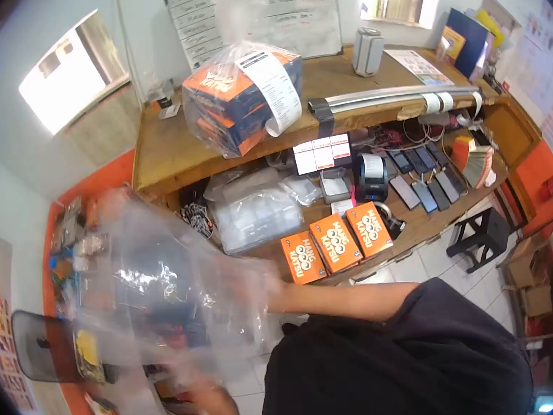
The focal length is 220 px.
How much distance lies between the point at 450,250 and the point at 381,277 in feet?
2.122

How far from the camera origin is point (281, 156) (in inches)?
32.75

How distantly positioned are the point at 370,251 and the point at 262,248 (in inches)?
15.33

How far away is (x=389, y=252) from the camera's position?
72.4 centimetres

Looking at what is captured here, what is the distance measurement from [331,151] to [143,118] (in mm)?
743

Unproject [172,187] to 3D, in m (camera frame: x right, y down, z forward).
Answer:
(-0.280, -0.054, 0.535)

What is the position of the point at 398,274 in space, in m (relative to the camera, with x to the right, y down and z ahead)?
(0.946, 0.523, 1.445)

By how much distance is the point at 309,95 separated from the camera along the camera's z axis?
58.6 cm

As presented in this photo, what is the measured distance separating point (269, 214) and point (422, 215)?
655mm

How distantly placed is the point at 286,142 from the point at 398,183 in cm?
59.7

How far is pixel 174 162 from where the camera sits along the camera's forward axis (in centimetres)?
51.4

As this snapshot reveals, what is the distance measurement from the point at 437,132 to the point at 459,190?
0.335m

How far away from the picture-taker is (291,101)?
0.420 metres

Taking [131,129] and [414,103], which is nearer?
[414,103]

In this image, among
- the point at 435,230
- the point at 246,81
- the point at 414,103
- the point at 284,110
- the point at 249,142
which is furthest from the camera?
the point at 435,230

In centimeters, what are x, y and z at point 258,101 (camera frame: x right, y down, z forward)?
(-3.7, -21.5, 40.3)

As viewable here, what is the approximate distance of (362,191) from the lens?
80.7cm

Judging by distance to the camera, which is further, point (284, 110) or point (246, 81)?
point (284, 110)

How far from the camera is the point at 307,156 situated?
84.7 cm

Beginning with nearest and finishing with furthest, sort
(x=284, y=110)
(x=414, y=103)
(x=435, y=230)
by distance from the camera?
(x=284, y=110) → (x=414, y=103) → (x=435, y=230)

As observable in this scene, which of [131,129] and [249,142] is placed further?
[131,129]

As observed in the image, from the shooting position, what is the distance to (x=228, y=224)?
2.793ft

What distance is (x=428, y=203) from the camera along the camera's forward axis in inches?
30.98
